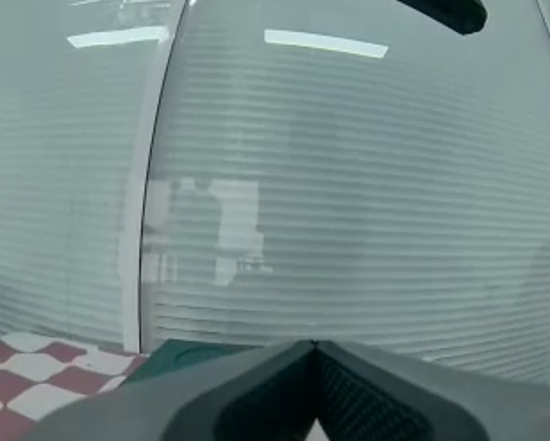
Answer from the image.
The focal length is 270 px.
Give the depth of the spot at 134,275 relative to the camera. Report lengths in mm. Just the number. 448
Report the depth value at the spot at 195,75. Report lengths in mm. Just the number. 474
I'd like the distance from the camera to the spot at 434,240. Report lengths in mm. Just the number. 461
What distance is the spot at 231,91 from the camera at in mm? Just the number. 473
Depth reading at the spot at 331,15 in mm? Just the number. 477
